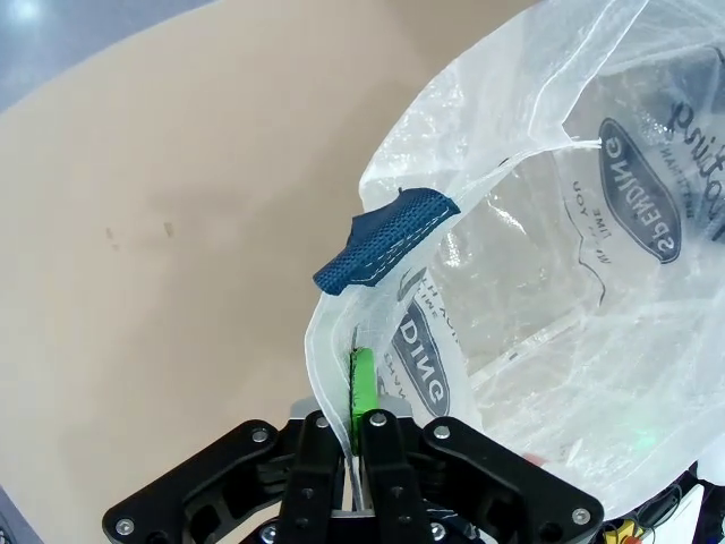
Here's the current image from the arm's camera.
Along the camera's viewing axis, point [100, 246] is 32 centimetres out.
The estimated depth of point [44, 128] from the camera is 29 centimetres.
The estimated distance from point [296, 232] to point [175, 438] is 24 centimetres.
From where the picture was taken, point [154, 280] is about 34 centimetres away.
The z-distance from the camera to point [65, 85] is 29 centimetres.
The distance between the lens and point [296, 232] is 35 centimetres.
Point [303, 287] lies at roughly 36 centimetres from the camera.
